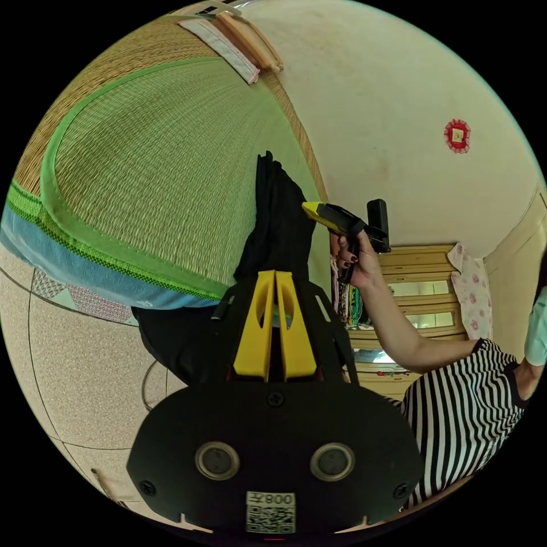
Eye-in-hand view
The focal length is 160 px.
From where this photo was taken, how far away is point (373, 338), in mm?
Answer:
1704
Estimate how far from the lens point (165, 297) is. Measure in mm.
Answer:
165
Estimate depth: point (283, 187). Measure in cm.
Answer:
36.4
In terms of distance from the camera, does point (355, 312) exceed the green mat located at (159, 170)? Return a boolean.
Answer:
true
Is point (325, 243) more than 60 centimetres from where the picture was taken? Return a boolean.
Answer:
true
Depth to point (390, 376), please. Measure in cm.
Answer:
140.2
